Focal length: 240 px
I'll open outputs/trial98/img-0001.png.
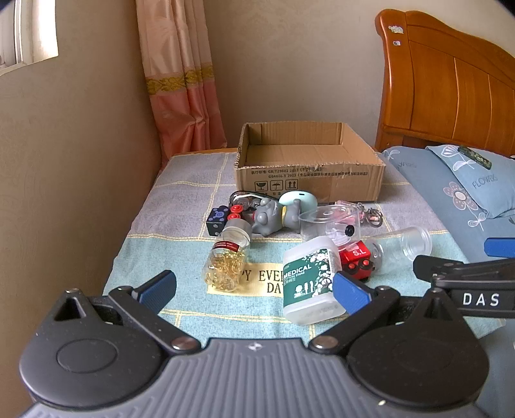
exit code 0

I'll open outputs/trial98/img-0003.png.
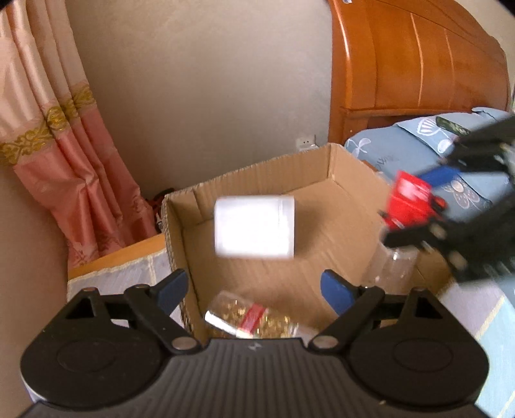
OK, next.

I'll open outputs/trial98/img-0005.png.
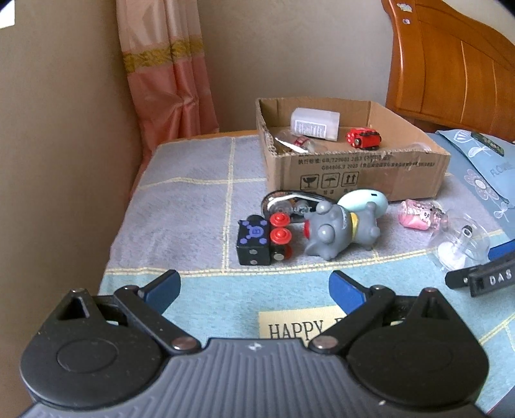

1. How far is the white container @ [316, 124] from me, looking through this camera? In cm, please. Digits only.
36.9
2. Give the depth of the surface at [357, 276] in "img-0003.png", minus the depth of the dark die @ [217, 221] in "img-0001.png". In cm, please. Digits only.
-10.2
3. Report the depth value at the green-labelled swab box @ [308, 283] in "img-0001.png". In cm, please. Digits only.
22.3
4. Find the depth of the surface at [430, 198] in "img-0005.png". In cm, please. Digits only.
28.4
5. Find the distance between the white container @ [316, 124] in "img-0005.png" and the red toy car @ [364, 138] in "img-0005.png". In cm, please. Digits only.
8.4
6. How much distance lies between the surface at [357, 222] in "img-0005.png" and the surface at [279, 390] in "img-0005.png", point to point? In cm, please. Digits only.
19.3
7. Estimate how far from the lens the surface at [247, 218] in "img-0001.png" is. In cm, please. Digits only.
36.2
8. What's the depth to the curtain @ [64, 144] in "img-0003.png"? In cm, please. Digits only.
33.4
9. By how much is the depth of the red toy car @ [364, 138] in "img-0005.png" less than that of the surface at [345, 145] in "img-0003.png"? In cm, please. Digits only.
38.1
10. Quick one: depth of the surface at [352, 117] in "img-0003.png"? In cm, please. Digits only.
65.2
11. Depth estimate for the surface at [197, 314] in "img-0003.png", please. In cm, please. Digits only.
20.2
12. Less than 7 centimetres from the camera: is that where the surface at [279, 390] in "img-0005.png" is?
Yep.
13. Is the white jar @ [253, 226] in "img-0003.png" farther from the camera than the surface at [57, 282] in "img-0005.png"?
Nope.
